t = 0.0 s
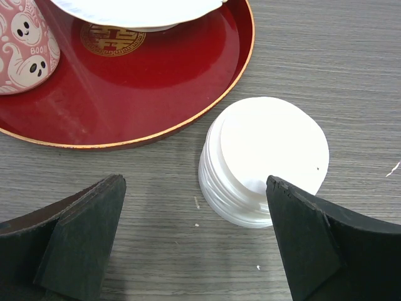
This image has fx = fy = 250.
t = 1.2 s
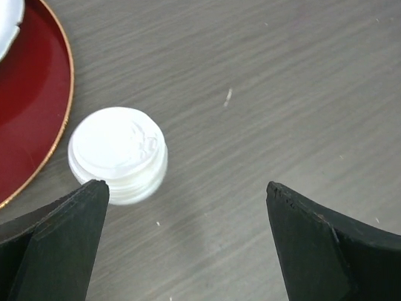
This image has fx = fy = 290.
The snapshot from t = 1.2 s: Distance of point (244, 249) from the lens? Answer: It's about 29.9 centimetres away.
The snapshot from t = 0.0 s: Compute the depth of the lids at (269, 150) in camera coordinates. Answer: 17.5 centimetres from the camera.
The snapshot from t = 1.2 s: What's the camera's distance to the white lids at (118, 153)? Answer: Somewhere near 26.2 centimetres.
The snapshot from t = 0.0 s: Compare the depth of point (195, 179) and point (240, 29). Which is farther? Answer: Point (240, 29), I'd say.
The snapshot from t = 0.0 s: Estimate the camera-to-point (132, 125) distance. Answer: Estimated at 22.4 centimetres.
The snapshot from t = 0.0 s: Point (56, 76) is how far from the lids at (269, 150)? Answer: Straight line: 21.8 centimetres.
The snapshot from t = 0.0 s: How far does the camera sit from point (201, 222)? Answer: Somewhere near 19.4 centimetres.
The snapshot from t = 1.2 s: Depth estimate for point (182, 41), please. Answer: That's 34.5 centimetres.
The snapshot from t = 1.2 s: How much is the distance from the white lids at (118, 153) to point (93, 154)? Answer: Around 2.1 centimetres, point to point.
